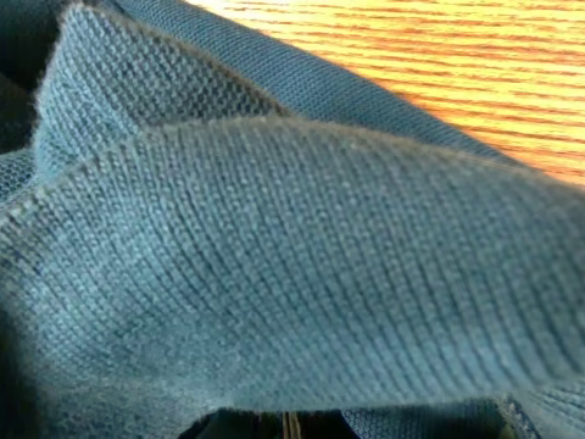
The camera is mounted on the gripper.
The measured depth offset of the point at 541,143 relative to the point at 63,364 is 29 millimeters.
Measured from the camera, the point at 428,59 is 95 millimeters away.
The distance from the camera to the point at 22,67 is 107 millimeters.
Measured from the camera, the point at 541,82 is 90 millimeters away.
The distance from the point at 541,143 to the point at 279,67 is 65 millimeters.
